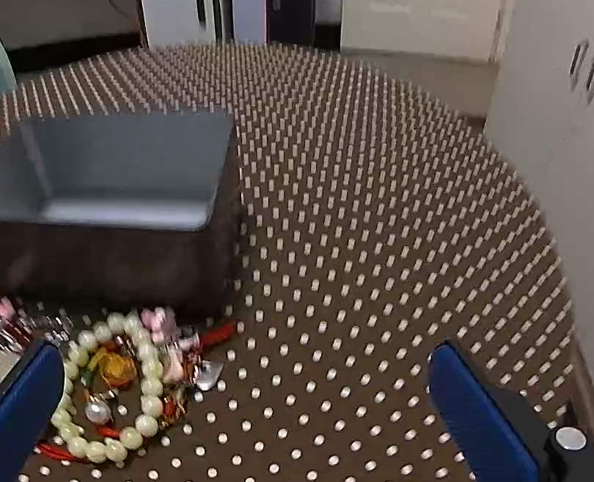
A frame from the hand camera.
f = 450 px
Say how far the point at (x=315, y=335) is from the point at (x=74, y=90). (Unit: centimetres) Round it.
37 centimetres

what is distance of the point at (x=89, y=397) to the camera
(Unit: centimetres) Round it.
19 centimetres

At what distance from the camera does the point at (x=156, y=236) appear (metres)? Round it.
0.19 metres

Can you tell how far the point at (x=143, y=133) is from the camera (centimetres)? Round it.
26 centimetres

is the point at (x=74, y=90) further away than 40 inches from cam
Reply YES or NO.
NO

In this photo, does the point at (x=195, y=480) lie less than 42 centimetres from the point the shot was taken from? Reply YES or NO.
YES

